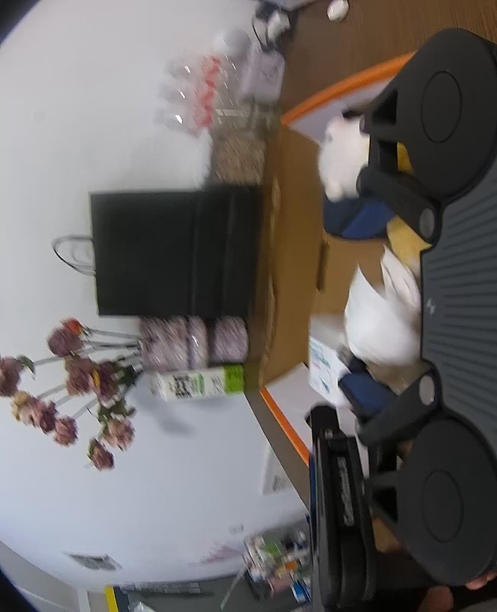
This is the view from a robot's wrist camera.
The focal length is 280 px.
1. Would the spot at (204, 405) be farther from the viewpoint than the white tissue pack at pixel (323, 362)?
yes
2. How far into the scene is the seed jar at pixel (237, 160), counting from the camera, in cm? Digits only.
47.4
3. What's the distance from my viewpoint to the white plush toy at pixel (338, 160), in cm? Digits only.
17.2
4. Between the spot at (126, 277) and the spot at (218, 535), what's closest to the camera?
spot at (126, 277)
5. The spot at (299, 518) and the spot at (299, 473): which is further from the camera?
spot at (299, 518)
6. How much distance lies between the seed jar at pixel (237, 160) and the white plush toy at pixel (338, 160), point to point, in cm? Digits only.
36.4
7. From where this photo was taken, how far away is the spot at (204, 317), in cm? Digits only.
60.9
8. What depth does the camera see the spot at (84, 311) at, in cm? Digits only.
55.7
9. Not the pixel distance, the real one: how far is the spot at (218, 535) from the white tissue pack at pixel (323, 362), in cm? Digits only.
157.2
